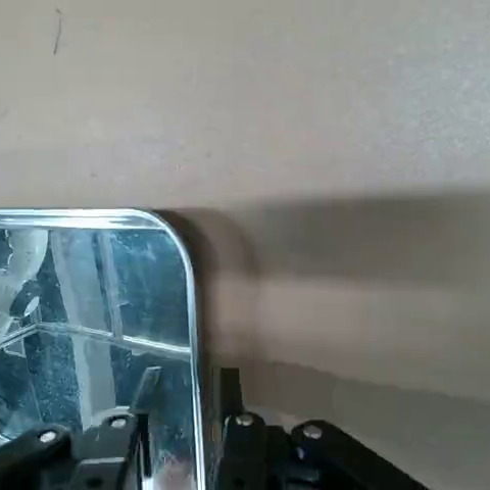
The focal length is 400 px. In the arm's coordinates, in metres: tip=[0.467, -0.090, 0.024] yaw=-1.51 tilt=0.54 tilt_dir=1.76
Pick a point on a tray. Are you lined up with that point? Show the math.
Tray: at (60, 306)
Spot straight below the gripper: (220, 362)
Gap right in the image ≈ -0.102 m
Gap up in the image ≈ 0.009 m
Image right, in the arm's axes = (cos(yaw), sin(yaw)) = (cos(-1.51), sin(-1.51)) = (0.061, -0.998)
Image up, in the arm's axes = (-sin(yaw), cos(yaw)) = (0.998, 0.061)
Move = gap right · image right + gap up · image up = -0.102 · (0.061, -0.998) + 0.009 · (0.998, 0.061) = (0.003, 0.102) m
New position = tip + move = (0.467, -0.090) + (0.003, 0.102) = (0.470, 0.012) m
Length of the move = √(0.003² + 0.102²) = 0.102 m
Lined up (within 0.02 m)? 0.102 ≥ 0.02, so no
